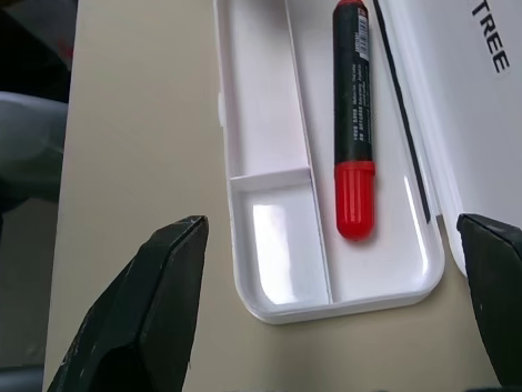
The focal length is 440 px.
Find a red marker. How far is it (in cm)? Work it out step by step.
Location: (354, 170)
Edges: (335, 119), (370, 119)
Span in pixels = 370 - 335 = 35 px
True span: about 1.6 cm
Depth = focal length * true span / span in pixels = 440 * 1.6 / 35 = 20.1 cm
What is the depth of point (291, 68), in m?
0.221
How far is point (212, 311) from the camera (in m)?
0.184
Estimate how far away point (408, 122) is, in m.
0.200
